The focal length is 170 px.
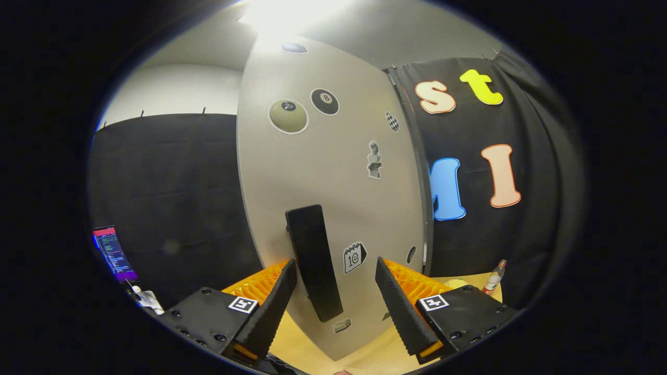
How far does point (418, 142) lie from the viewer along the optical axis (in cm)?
34.4

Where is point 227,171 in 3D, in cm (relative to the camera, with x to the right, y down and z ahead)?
(-77.4, -18.0, 99.5)

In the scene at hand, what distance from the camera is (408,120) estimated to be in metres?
0.34

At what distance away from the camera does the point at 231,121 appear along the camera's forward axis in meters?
1.05

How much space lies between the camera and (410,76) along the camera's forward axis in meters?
0.65

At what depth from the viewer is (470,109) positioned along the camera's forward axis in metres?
0.51

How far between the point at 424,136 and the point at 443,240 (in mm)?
562

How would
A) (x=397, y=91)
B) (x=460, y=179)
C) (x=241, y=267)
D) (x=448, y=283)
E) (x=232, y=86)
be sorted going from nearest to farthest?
(x=397, y=91) < (x=448, y=283) < (x=460, y=179) < (x=241, y=267) < (x=232, y=86)

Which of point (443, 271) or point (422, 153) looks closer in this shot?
point (422, 153)

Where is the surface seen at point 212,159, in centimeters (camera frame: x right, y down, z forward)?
(-87.0, -27.3, 91.5)

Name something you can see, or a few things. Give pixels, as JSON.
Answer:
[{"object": "small checkered sticker", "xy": [392, 121]}, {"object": "lit screen", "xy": [113, 253]}, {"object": "larger olive ball sticker", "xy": [288, 116]}, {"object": "tag-shaped sticker", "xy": [354, 257]}, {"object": "tan floor", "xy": [365, 359]}, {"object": "shoe cabinet door", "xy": [328, 172]}]

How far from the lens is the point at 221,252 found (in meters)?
0.84

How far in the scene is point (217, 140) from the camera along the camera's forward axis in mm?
952

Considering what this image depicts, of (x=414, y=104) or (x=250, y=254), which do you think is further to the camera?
(x=250, y=254)

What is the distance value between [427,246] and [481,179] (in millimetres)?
488

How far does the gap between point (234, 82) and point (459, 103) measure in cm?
194.4

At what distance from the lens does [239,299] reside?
0.07m

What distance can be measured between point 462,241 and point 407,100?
70.3 centimetres
